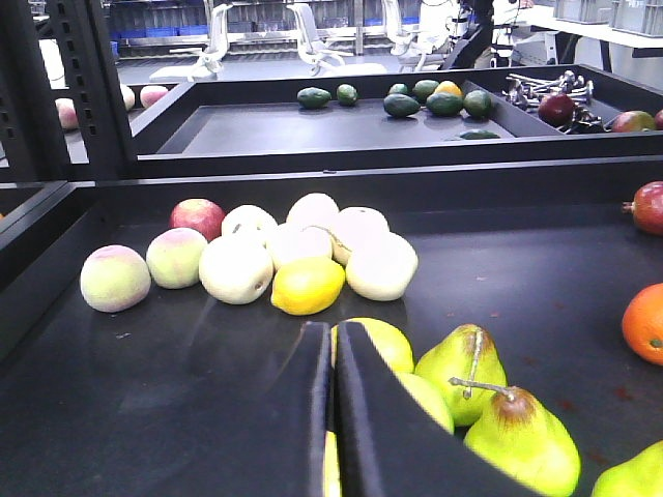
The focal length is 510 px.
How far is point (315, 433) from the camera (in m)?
0.073
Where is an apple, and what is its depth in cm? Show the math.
Position in the image: (116, 280)
Endpoints: (99, 248), (128, 307)
Apparent span = sqrt((128 - 99)**2 + (307 - 248)**2) = 66 px
Physical span ~ 7.9 cm
Depth = focal length * physical span / apparent span = 510 * 7.9 / 66 = 61.0 cm
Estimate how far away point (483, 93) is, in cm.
131.4
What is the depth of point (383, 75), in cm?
160.1
